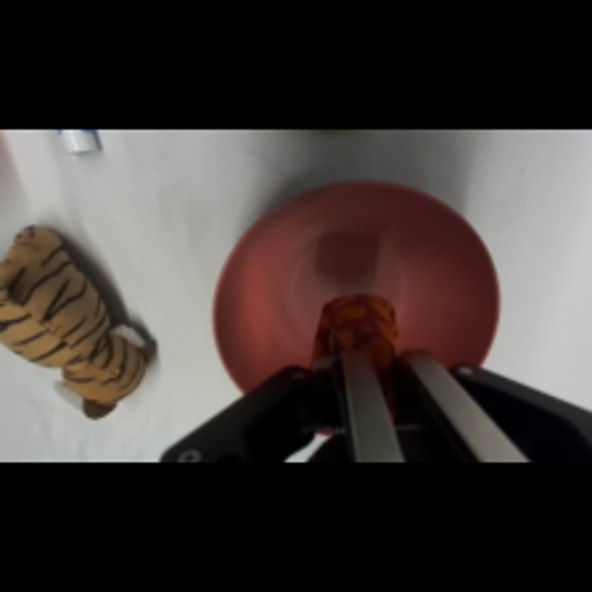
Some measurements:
Question: What's the depth to the tiger plush toy at x=355, y=318, in millimeters? Just the number.
Answer: 139

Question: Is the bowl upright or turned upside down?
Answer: The bowl is upright, with its open side facing up.

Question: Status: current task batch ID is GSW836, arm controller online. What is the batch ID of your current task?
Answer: The current task batch ID is GSW836.

Question: How far apart are the pink bowl at x=265, y=297 and the striped tiger toy at x=67, y=331 in real space, point to point, in millimeters? Just the number.
Answer: 130

Question: So which is further, the spot at pixel x=434, y=387 or the spot at pixel x=170, y=294?
Answer: spot at pixel x=170, y=294

Question: Guess how far the striped tiger toy at x=67, y=331 is from the lens. In millimeters, please. Just the number.
Answer: 204

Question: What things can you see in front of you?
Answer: I can see a reddish bowl, a striped tiger plush, a red and orange patterned object at my gripper, and part of a small white and blue item on a white surface.

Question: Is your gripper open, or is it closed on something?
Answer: My gripper looks closed around a red and orange patterned object.

